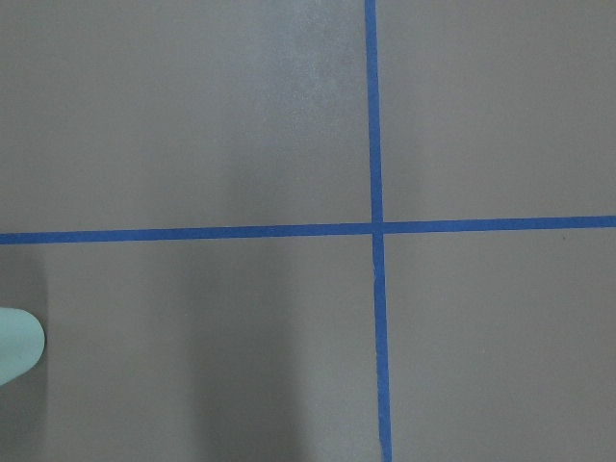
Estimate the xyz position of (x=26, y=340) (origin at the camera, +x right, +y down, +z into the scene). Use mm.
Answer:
(-227, 89, 356)

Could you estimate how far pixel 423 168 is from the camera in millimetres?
405

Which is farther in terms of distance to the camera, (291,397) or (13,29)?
(13,29)

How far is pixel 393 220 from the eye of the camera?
1.317ft

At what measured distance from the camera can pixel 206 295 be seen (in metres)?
0.396

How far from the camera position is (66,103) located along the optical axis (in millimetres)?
411

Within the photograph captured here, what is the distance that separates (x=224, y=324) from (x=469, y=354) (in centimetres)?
21.7

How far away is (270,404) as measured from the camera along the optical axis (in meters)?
0.387

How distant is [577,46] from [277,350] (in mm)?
393

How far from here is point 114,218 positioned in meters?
0.402

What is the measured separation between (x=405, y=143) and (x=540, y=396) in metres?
0.252

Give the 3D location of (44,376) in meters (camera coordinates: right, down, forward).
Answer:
(-0.231, 0.130, 0.389)

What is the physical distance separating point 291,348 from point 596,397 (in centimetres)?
26.9

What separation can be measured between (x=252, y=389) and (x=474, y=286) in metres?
0.216

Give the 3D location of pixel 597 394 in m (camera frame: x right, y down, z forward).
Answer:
(0.252, 0.144, 0.385)

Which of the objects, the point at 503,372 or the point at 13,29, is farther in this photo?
the point at 13,29

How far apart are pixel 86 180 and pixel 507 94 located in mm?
395

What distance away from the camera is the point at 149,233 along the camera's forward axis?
40.0 cm

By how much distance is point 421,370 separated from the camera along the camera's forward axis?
1.277ft

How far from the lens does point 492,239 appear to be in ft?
1.310
